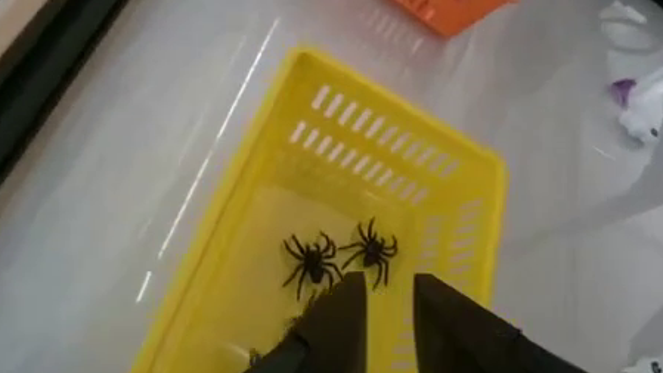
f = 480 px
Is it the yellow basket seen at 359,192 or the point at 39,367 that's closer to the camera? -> The point at 39,367 is closer.
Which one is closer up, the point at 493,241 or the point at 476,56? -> The point at 493,241 is closest.
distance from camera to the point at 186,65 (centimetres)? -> 24.0 cm or so.
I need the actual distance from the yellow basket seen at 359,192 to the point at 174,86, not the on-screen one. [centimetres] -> That's roughly 10.3 cm.
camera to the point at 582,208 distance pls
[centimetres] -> Depth: 31.6 cm.
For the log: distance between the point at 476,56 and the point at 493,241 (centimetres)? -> Straight line: 17.8 cm.
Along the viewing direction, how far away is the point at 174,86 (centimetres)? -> It's about 23.3 cm away.
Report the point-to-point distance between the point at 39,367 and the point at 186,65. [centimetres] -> The distance is about 14.7 cm.
